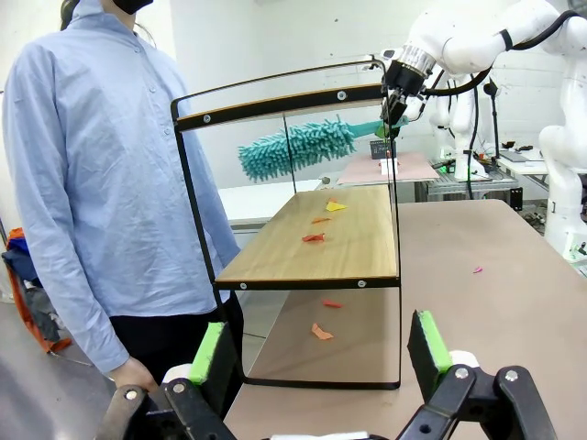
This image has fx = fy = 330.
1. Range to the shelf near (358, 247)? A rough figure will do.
39 cm
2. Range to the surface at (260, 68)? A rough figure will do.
308 cm
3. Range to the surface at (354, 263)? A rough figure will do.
35 cm
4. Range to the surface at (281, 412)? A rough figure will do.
36 cm
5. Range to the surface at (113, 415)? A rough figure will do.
8 cm
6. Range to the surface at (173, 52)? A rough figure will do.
163 cm
